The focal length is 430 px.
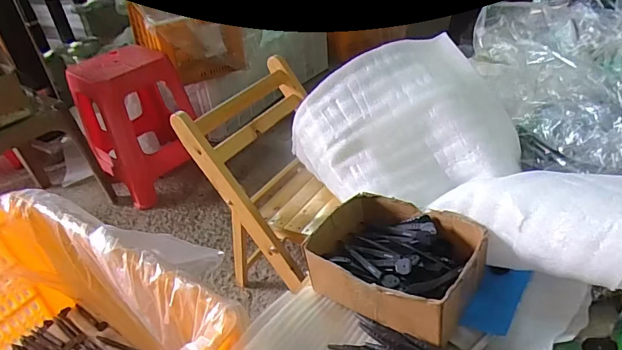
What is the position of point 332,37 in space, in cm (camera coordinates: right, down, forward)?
(12.6, -80.5, 251.8)

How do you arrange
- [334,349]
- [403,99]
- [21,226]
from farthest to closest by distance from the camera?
[21,226] → [403,99] → [334,349]

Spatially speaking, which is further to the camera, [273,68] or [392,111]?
[273,68]

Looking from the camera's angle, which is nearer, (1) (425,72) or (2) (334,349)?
(2) (334,349)

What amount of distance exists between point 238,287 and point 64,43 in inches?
65.45

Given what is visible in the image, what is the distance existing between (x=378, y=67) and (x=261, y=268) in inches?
33.22

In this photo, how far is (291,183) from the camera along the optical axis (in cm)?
108.3

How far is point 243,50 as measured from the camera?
67.48 inches

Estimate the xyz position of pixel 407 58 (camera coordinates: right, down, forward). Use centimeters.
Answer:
(12.7, -15.4, 57.1)

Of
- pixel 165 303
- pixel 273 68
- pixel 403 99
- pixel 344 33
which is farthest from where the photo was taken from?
pixel 344 33

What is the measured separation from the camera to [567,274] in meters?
0.389

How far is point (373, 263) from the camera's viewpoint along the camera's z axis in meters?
0.462

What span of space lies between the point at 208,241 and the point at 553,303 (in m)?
1.126

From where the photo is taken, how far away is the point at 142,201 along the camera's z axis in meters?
1.547

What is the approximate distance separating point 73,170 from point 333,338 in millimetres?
1719

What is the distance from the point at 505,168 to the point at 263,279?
34.43 inches

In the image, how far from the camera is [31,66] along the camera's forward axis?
1737 millimetres

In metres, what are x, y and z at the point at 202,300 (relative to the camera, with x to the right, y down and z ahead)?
(-0.117, 0.135, 0.462)

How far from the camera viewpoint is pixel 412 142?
0.548 metres

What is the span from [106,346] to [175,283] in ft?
1.057

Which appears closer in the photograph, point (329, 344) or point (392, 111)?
point (329, 344)

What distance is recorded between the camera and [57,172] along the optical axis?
180.3 centimetres

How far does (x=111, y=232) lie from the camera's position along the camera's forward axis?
0.563 meters
